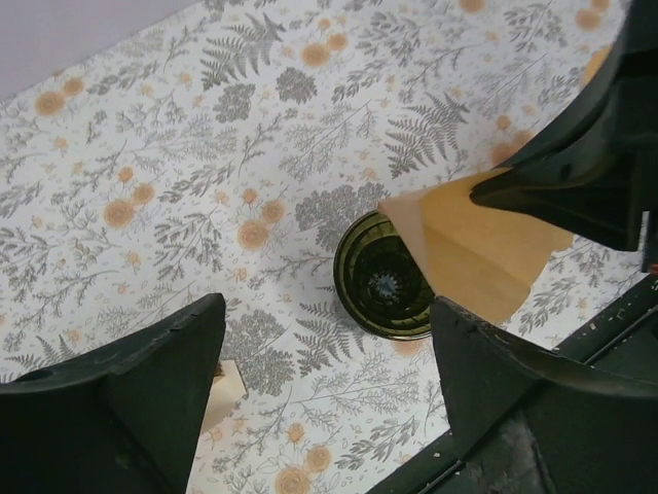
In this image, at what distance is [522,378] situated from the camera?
7.7cm

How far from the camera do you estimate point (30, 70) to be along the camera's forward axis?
0.55m

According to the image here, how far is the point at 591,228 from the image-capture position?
184 millimetres

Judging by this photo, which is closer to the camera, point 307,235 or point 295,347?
point 295,347

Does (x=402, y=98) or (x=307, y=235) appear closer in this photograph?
(x=307, y=235)

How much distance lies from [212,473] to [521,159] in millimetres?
467

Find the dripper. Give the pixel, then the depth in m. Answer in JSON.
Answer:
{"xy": [382, 278], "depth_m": 0.386}

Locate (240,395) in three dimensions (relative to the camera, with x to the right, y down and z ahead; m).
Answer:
(-0.108, 0.173, 0.479)

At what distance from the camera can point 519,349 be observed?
0.09 m

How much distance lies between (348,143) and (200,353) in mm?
479

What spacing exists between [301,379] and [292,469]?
0.10 meters

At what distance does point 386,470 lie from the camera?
46.5 cm

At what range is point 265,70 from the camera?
58.5cm

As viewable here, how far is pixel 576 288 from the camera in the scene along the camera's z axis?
51.9cm

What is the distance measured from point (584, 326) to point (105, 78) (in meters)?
0.74

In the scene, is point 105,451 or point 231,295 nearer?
point 105,451

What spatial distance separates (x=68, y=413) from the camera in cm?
6.0

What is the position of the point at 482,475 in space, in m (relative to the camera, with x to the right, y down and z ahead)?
(0.037, 0.055, 0.097)
